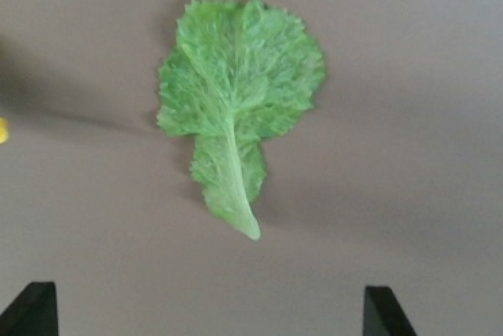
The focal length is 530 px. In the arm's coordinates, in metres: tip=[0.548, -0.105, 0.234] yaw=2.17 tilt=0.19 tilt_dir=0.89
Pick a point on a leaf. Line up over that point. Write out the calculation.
Leaf: pixel (241, 76)
Going straight down, the gripper lands at: (213, 99)
Gap right in the image ≈ 0.019 m
Gap up in the image ≈ 0.016 m
Image right, in the arm's axes = (cos(yaw), sin(yaw)) = (cos(2.17), sin(2.17)) = (-0.564, 0.826)
Image up, in the arm's axes = (-sin(yaw), cos(yaw)) = (-0.826, -0.564)
Move = gap right · image right + gap up · image up = 0.019 · (-0.564, 0.826) + 0.016 · (-0.826, -0.564) = (-0.024, 0.007) m
Goal = tip + move = (0.548, -0.105) + (-0.024, 0.007) = (0.524, -0.098) m
Distance to move = √((-0.024)² + 0.007²) = 0.025 m
Lined up to begin with (within 0.02 m)? 0.025 ≥ 0.02, so no
